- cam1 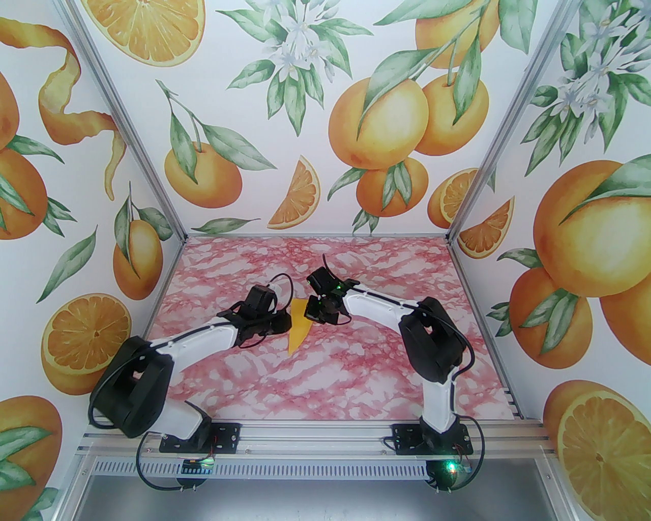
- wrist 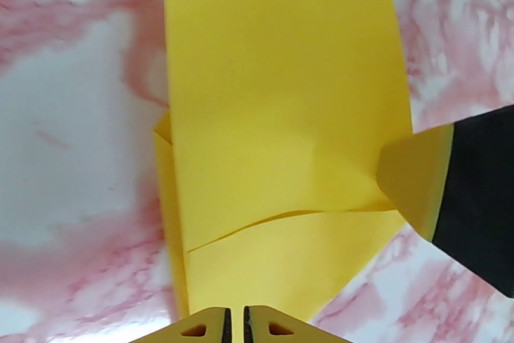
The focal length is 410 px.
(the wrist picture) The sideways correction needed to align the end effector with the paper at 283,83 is 2.8cm right.
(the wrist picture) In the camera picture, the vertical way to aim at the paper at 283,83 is up.
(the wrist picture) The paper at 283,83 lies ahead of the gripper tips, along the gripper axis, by 8.8cm.
